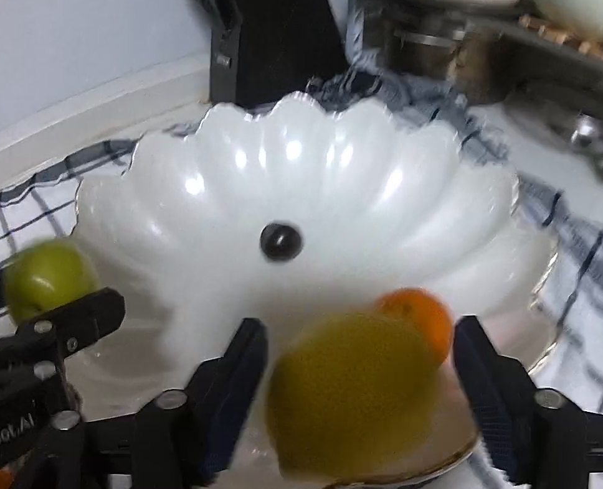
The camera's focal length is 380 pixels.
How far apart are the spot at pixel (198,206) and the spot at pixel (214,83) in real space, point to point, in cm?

They're about 22.7 cm apart.

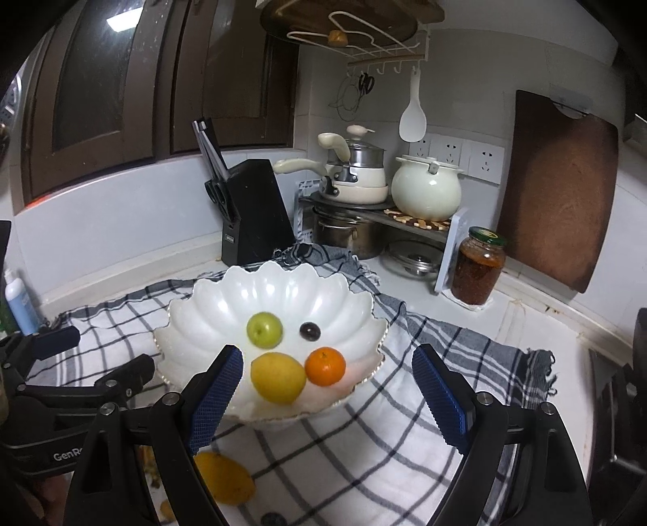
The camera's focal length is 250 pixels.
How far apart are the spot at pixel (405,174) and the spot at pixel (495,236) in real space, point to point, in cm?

They're about 22.5 cm apart.

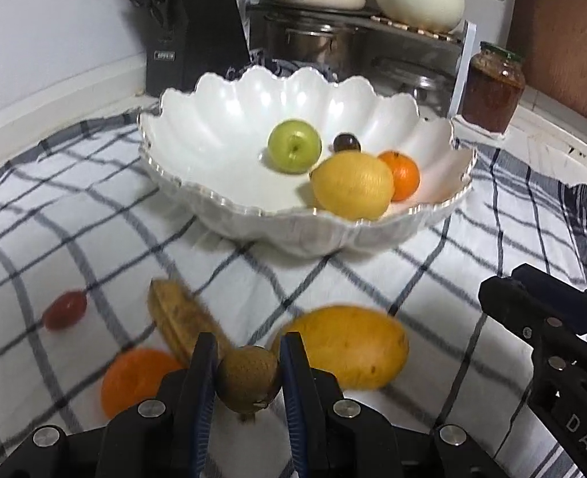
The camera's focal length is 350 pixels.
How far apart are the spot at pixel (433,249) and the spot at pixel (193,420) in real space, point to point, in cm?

They're about 25.4 cm apart.

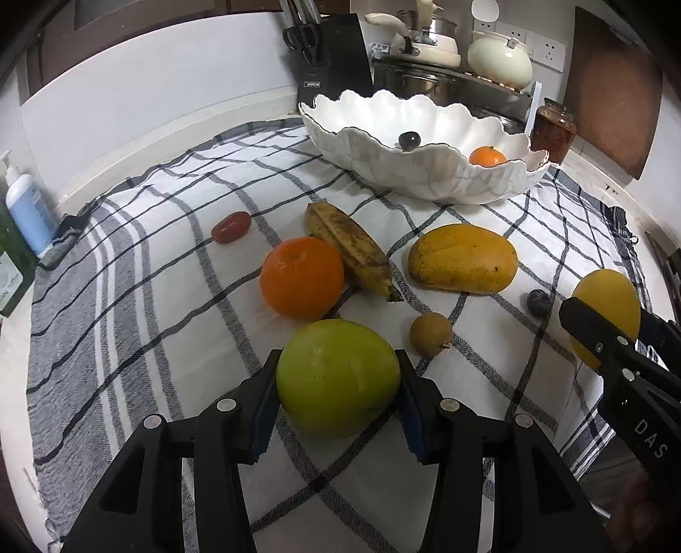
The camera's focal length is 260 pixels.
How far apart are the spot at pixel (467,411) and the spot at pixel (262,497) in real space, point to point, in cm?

They're about 9.4 cm apart.

